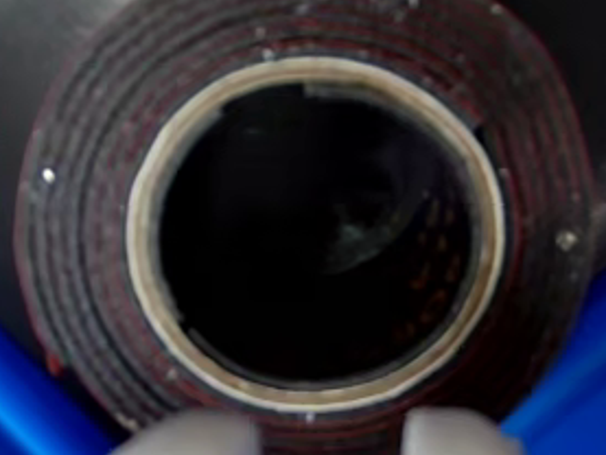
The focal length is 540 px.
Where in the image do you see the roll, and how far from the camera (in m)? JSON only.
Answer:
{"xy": [92, 254], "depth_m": 0.113}

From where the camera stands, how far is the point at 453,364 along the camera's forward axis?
11.2 cm

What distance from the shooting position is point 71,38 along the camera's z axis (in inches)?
5.57

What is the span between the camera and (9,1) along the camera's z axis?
141mm

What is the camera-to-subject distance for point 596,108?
0.14 m

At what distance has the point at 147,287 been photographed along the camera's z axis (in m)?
0.11

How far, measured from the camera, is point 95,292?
113 mm

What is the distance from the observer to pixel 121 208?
0.11 metres
